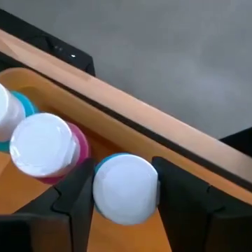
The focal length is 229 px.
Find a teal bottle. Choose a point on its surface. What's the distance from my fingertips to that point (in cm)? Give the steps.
Where the fingertips would meet: pixel (127, 165), depth ~ 10.9 cm
Teal bottle: pixel (125, 188), depth ~ 8.9 cm
Ahead = object depth - fingertip depth = 8.9 - 10.9 = -2.0 cm
Right of the fingertips ~ -0.3 cm
Down from the fingertips ~ 0.6 cm
Straight-line distance = sqrt(ahead**2 + right**2 + down**2) = sqrt((-2.0)**2 + (-0.3)**2 + 0.6**2) = 2.1 cm
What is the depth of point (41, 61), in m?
0.213
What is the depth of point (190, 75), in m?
1.037
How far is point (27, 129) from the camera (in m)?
0.095
